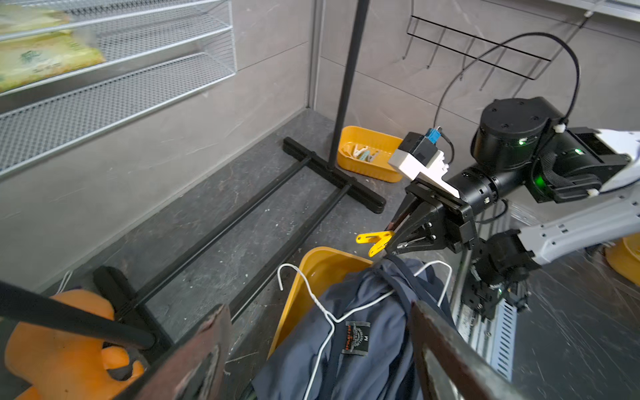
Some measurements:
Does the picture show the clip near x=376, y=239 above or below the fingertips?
The clip near x=376, y=239 appears above the fingertips in the picture.
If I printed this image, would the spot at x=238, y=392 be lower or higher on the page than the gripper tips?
The spot at x=238, y=392 is lower in the image.
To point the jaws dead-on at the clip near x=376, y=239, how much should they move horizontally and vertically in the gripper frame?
To center the clip near x=376, y=239 on the tool axis, the gripper moves 3.0 in to the right and 4.1 in down.
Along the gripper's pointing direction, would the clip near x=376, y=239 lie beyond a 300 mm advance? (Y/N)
N
